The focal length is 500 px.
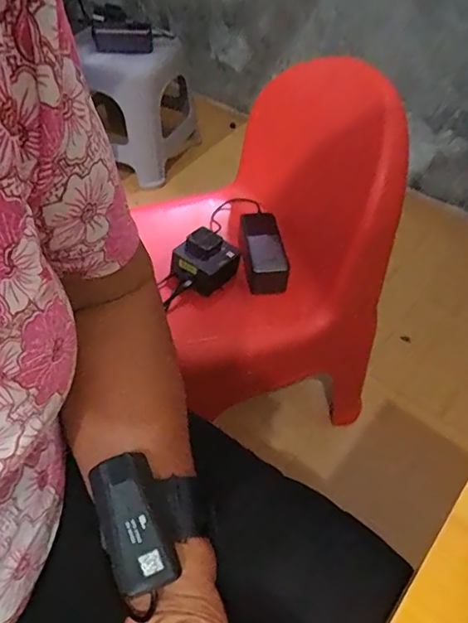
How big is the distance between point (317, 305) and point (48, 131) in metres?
0.556

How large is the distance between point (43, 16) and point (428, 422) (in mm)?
922

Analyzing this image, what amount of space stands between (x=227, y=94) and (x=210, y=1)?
234 mm

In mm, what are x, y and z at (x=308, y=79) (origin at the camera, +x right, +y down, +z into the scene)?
(105, -330, 713)

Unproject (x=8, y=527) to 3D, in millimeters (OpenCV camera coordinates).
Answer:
(-121, 116, 270)

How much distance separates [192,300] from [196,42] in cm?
104.6

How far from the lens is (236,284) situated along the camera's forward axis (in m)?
0.707

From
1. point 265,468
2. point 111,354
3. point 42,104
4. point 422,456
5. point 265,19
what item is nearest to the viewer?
point 42,104

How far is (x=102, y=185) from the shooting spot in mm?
274

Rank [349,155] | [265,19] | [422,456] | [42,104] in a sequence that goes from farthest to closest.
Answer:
[265,19]
[422,456]
[349,155]
[42,104]

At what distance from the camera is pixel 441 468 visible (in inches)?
35.36

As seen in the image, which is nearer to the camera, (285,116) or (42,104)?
(42,104)

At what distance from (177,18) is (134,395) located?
133.5cm

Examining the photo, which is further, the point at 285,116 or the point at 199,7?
the point at 199,7

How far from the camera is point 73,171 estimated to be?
0.821 feet

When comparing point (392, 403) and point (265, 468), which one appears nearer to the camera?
point (265, 468)

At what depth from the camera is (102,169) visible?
27.0cm

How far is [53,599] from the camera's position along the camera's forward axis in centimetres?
34.4

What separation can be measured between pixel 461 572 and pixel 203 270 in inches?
18.56

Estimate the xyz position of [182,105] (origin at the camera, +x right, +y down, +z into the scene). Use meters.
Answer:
(-0.135, -0.545, 1.327)

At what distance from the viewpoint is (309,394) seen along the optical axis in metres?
0.993

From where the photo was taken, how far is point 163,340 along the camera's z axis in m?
0.354

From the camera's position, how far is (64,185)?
250 millimetres
